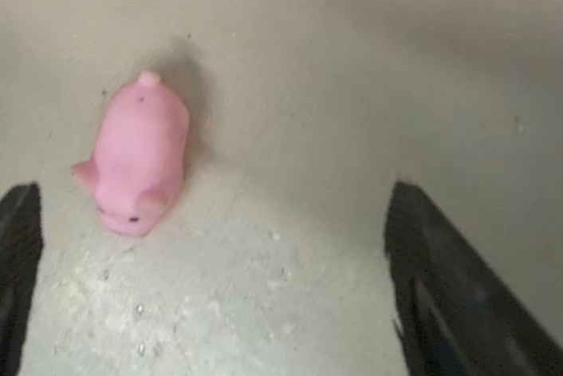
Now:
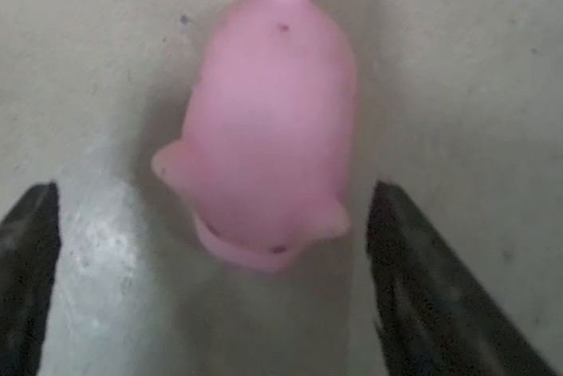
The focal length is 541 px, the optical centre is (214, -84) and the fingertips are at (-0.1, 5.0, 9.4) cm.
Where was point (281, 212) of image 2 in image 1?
[133, 199]
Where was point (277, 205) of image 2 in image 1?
[131, 195]
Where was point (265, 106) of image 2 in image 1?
[128, 143]
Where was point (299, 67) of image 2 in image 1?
[146, 121]
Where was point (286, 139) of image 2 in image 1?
[137, 161]
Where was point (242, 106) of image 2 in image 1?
[117, 143]
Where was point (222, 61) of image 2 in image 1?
[110, 118]
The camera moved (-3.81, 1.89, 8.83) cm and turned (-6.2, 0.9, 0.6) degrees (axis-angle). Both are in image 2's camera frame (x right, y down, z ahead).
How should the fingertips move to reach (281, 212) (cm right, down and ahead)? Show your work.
Match in image 1: (133, 199)
Lens distortion: small
Corrected for the turn = (133, 199) rotated by (6.2, -0.9, -0.6) degrees = (131, 130)
Parallax in x = 131 - 281 = -150 px
Pixels from centre = 131 - 214 = -83 px
Depth = (focal length * move right - pixels from centre * move ahead) / parallax = (541 * (-3.81) - (-83) * 8.83) / (-150) = (-2061.21 - (-732.89)) / (-150) = -1328.32 / (-150) = 8.9 cm
Right of the camera ~ 1.1 cm
Down from the camera ~ 4.5 cm
From the fingertips = (right, down, depth) - fingertips = (1.1, 4.5, 8.9) - (-0.1, 5.0, 9.4) = (1.2, -0.5, -0.5) cm
Between the fingers? yes
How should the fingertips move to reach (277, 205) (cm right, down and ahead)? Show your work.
Match in image 1: (131, 195)
Lens distortion: small
Corrected for the turn = (131, 195) rotated by (6.2, -0.9, -0.6) degrees = (129, 126)
Parallax in x = 129 - 277 = -148 px
Pixels from centre = 129 - 214 = -85 px
Depth = (focal length * move right - pixels from centre * move ahead) / parallax = (541 * (-3.81) - (-85) * 8.83) / (-148) = (-2061.21 - (-750.55)) / (-148) = -1310.66 / (-148) = 8.9 cm
Right of the camera ~ 1.0 cm
Down from the camera ~ 4.4 cm
From the fingertips = (right, down, depth) - fingertips = (1.0, 4.4, 8.9) - (-0.1, 5.0, 9.4) = (1.1, -0.6, -0.5) cm
Between the fingers? yes
